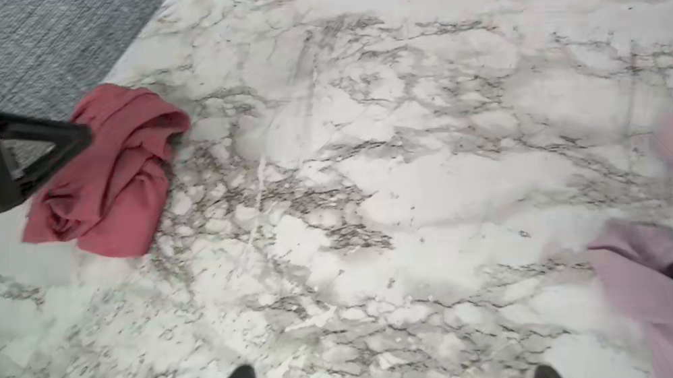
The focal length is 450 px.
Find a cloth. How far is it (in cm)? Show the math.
Position in the image: (102, 199)
Edges: (84, 248), (134, 89)
Size in pixels = √((134 - 84)² + (248 - 89)²) = 167 px
True size ≈ 17.3 cm
Depth = focal length × true size / size in pixels = 450 × 17.3 / 167 = 46.6 cm
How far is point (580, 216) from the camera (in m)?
0.36
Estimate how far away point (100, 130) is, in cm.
51.0
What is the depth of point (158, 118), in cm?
52.2
